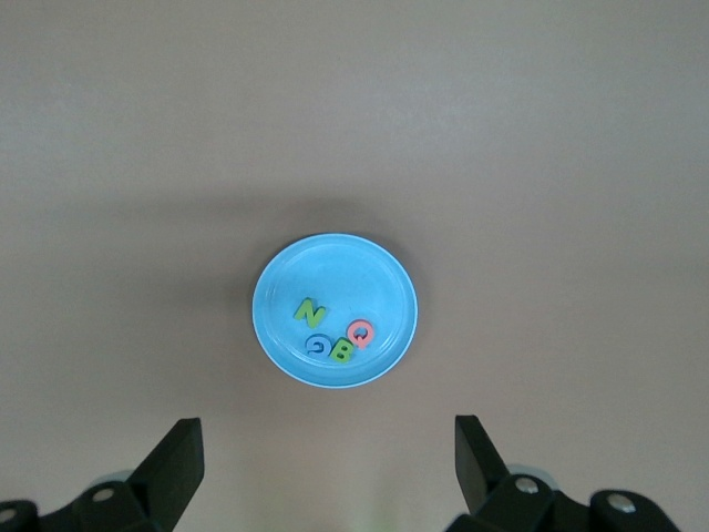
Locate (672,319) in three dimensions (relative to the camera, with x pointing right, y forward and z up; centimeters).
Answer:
(40.6, 54.5, -6.7)

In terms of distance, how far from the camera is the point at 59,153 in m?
0.487

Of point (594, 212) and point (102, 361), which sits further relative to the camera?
point (102, 361)

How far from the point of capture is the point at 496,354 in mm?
557

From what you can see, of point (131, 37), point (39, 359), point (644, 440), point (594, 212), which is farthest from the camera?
point (644, 440)

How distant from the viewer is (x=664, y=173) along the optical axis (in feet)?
1.632

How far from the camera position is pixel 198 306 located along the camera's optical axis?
53.7cm

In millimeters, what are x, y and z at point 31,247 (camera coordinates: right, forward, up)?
(-395, 515, 24)

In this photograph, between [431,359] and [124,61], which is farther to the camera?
[431,359]

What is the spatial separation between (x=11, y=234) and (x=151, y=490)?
21.49 inches

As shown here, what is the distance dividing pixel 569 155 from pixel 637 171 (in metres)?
0.084

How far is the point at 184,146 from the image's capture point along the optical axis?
19.17 inches

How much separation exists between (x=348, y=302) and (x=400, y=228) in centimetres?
11.0

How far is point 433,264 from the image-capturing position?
0.525 meters

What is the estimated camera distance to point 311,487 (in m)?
0.610

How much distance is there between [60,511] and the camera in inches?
4.18

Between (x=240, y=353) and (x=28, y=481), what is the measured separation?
375 mm
